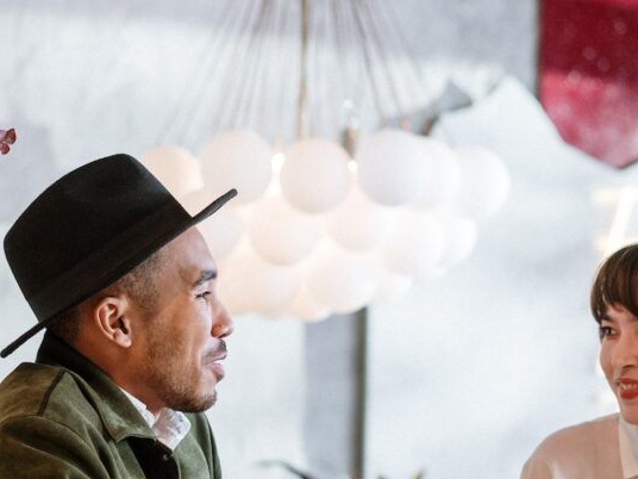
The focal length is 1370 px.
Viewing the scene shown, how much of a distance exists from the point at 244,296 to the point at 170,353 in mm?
1540

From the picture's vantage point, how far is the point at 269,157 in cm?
328

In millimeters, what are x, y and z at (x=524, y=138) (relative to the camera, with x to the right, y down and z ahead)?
(673, -329, 4488)

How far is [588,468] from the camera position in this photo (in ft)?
7.34

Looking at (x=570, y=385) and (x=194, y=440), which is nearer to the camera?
(x=194, y=440)

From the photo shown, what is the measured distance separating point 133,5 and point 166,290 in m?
2.44

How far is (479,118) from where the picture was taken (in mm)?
4451

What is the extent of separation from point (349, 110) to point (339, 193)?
1154mm

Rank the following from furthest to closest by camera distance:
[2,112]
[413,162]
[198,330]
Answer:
[2,112], [413,162], [198,330]

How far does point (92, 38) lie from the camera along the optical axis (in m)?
4.18

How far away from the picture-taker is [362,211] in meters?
3.41

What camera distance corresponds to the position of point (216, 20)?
4.29m

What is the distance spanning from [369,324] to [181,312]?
2.39m

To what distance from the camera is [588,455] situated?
2.25m

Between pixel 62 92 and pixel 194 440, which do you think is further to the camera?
pixel 62 92

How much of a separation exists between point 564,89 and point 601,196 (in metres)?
0.37

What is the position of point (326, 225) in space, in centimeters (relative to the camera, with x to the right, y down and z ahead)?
(2, -3, 347)

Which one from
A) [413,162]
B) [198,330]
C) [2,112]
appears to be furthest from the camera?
[2,112]

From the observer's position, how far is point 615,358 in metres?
2.20

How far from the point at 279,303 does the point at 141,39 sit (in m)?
1.14

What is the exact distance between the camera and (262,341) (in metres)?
4.26

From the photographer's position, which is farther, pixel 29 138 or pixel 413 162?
pixel 29 138

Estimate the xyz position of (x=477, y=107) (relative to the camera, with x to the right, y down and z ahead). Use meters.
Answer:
(0.52, -0.43, 4.46)
